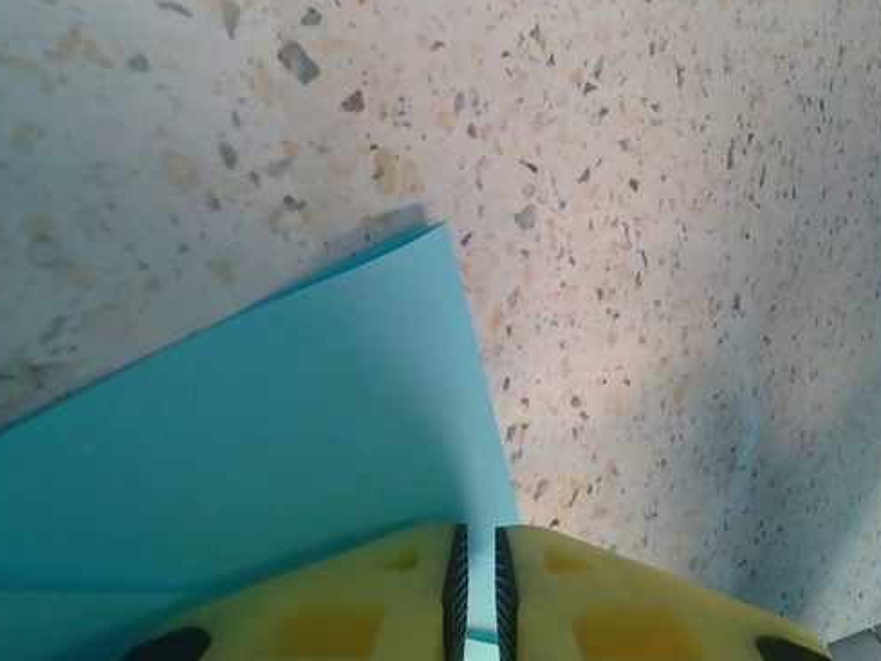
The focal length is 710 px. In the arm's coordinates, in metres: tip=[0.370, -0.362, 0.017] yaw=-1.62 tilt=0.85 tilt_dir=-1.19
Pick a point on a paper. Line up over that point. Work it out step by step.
Paper: pixel (316, 425)
Going straight down, the gripper lands at: (451, 542)
Error right in the image ≈ -0.021 m
Error up in the image ≈ 0.022 m
Image right, in the arm's axes = (cos(yaw), sin(yaw)) = (cos(-1.62), sin(-1.62)) = (-0.049, -0.999)
Image up, in the arm's axes = (-sin(yaw), cos(yaw)) = (0.999, -0.049)
Move = error right × image right + error up × image up = -0.021 × (-0.049, -0.999) + 0.022 × (0.999, -0.049) = (0.023, 0.020) m
New position = tip + move = (0.370, -0.362) + (0.023, 0.020) = (0.393, -0.342) m
Distance to move = √(0.023² + 0.020²) = 0.030 m
Already lined up (within 0.02 m)? 0.030 ≥ 0.02, so no
